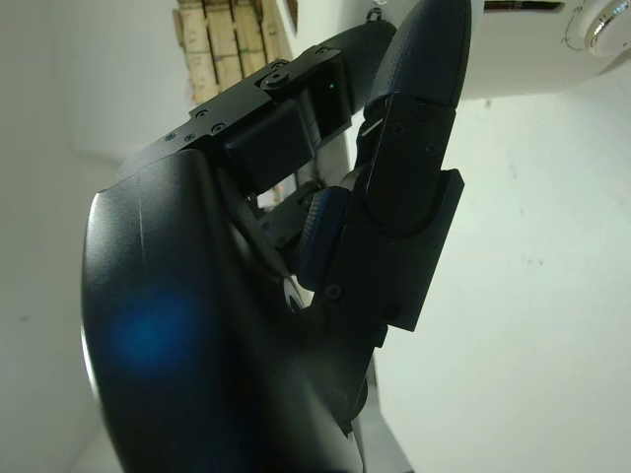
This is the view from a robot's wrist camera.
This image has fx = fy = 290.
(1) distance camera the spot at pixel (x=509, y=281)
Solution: 26.7 cm from the camera.
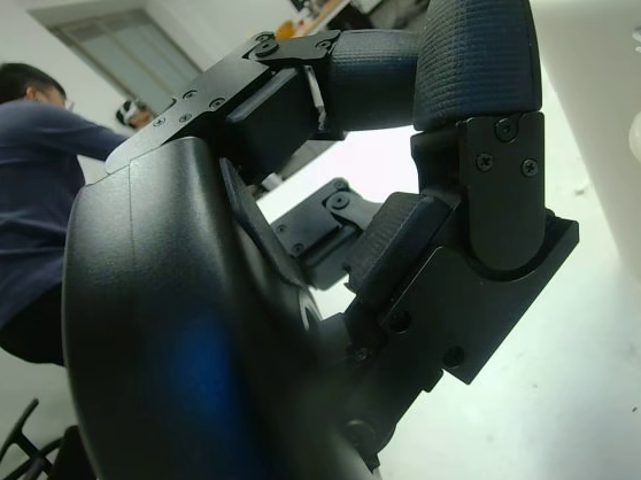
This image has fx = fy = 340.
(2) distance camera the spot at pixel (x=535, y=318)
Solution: 21.3 cm from the camera.
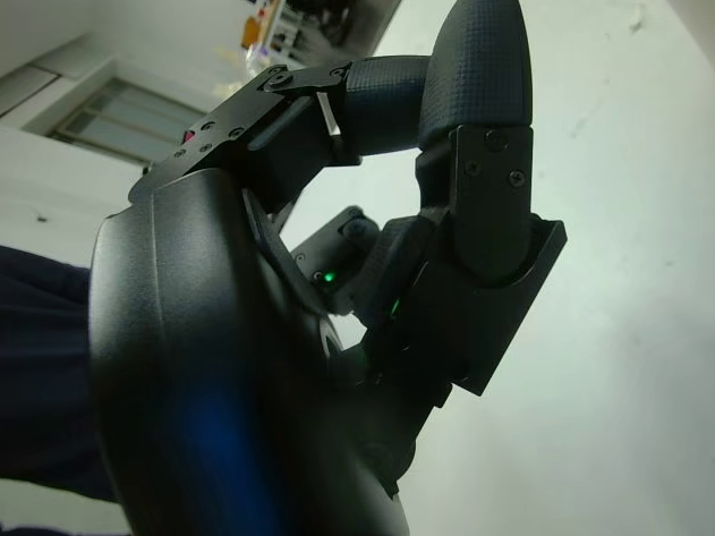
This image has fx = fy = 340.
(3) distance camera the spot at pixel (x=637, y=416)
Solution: 15.7 cm from the camera.
